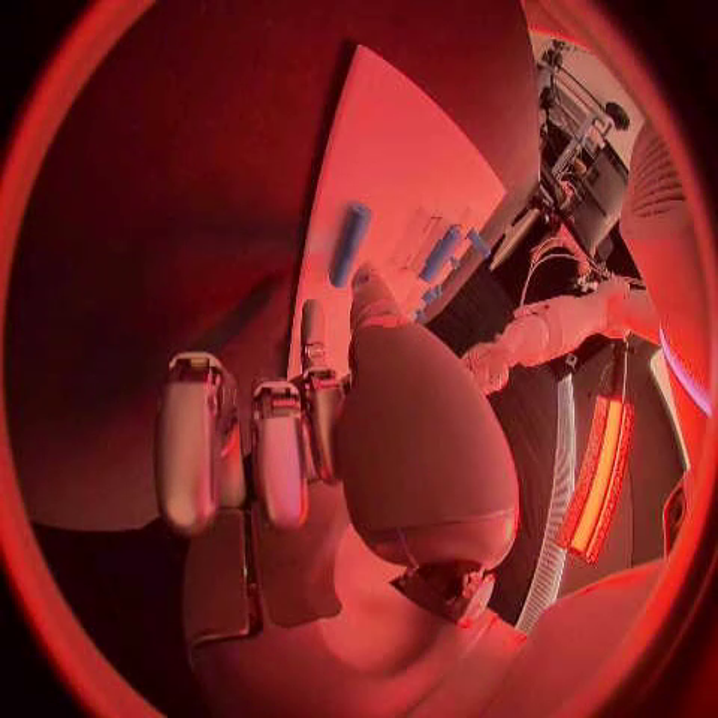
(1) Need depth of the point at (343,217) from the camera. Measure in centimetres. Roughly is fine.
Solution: About 12 cm.
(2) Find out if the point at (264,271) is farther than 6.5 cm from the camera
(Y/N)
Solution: Y.
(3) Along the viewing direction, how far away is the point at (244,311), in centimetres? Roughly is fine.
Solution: About 12 cm.
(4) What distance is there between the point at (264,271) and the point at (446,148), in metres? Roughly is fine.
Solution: About 0.16 m.
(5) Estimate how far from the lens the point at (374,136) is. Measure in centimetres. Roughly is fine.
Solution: About 8 cm.
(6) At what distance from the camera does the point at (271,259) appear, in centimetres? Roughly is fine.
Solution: About 11 cm.
